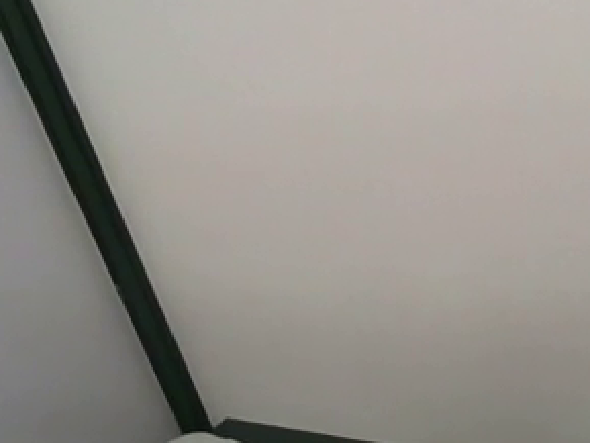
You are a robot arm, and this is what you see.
Compared with the spot at pixel (435, 56), the spot at pixel (133, 370) is farther from the lens by 14.7 inches.
Judging by eye, the spot at pixel (397, 315) is 31.6 inches from the camera.
The spot at pixel (94, 64) and the spot at pixel (435, 56) sit about 15.5 inches from each other.
Measured from the camera, the spot at pixel (444, 313) is 30.2 inches away.
The spot at pixel (192, 137) appears at a camera distance of 33.4 inches.
The camera sees the spot at pixel (533, 199) at a depth of 25.7 inches.
